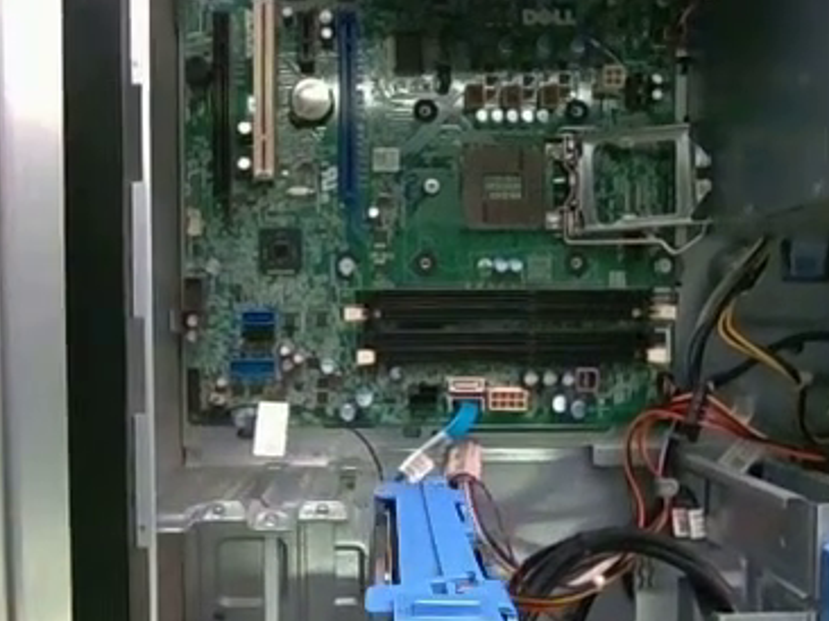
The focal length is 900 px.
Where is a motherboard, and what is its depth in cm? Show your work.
Pixel: (445, 175)
Edges: (187, 178), (706, 184)
Size in pixels = √((706 − 187)² + (184 − 178)²) = 519 px
True size ≈ 24.7 cm
Depth = focal length × true size ÷ size in pixels = 900 × 24.7 ÷ 519 = 42.8 cm
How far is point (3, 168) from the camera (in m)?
0.460
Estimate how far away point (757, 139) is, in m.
0.367
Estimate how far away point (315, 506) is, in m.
0.308
